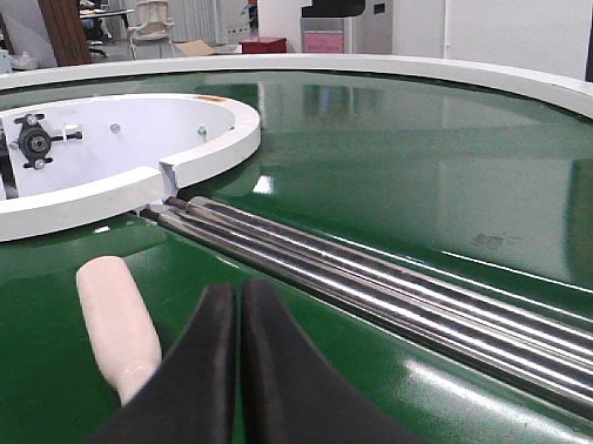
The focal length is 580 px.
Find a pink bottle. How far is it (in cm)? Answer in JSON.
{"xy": [118, 322], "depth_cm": 35.8}
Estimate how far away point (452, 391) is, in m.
0.362
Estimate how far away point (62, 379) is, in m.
0.404
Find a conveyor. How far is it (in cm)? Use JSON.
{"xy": [385, 176], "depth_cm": 73.2}
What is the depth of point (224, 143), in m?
0.781
